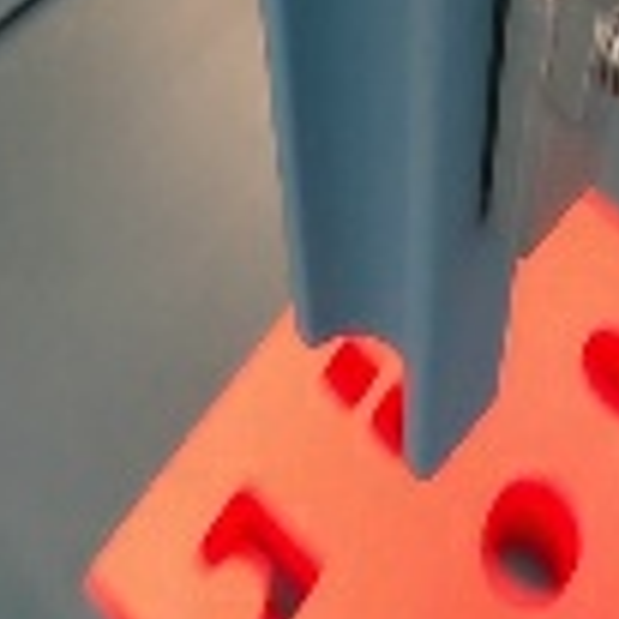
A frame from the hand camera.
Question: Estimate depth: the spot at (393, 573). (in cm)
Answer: In this image, the depth of the spot at (393, 573) is roughly 35 cm.

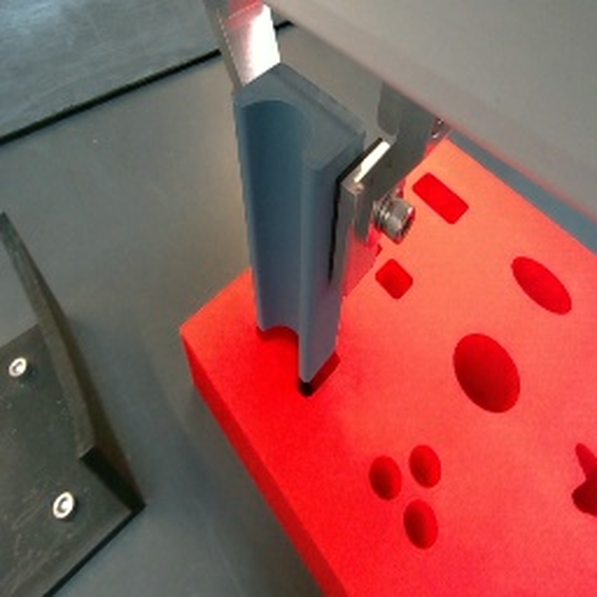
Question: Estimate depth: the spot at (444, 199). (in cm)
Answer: In this image, the depth of the spot at (444, 199) is roughly 26 cm.

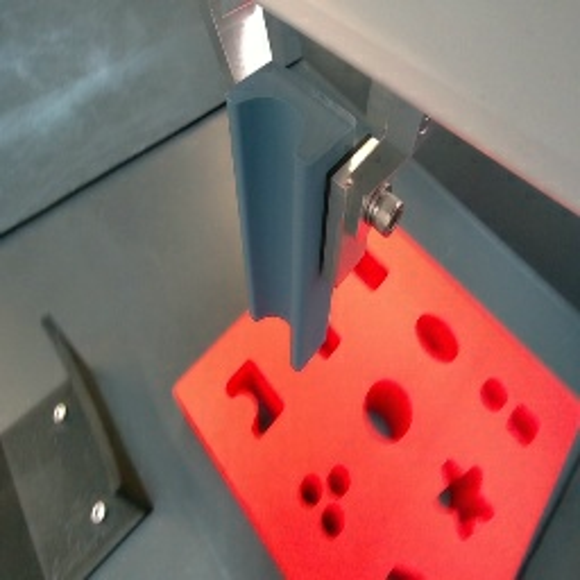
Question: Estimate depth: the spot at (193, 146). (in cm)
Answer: In this image, the depth of the spot at (193, 146) is roughly 45 cm.

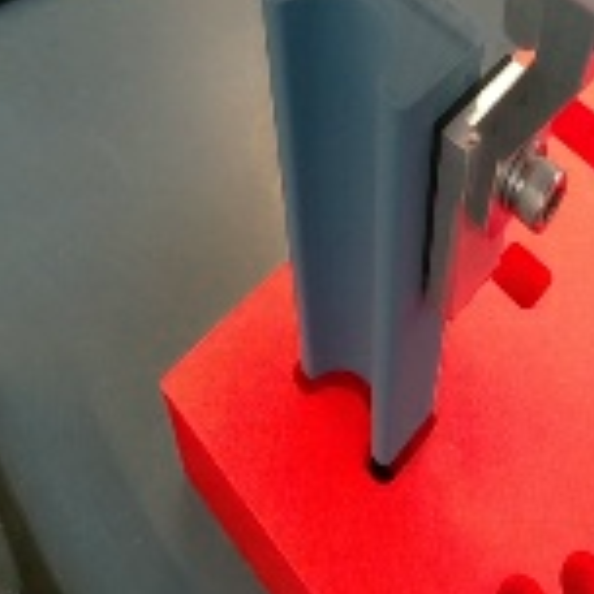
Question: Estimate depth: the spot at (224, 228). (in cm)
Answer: In this image, the depth of the spot at (224, 228) is roughly 29 cm.

